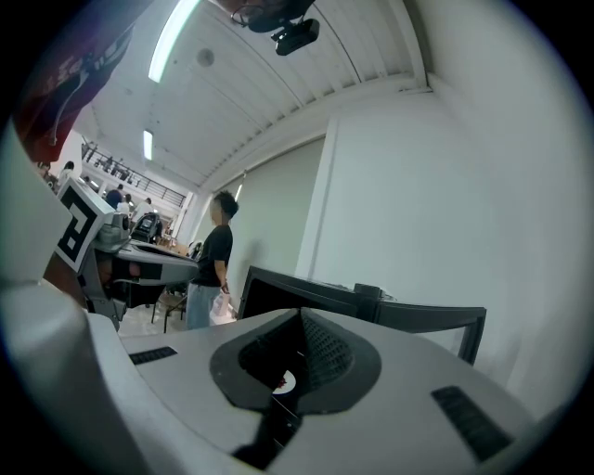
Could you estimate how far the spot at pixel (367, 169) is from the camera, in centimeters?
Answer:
Roughly 82.2 cm.
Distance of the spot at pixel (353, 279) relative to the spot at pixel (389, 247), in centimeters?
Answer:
Roughly 22.8 cm in a straight line.
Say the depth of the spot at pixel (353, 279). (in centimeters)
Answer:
About 62.8 cm.
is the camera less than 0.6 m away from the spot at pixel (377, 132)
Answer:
no
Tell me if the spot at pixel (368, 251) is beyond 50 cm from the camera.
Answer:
yes
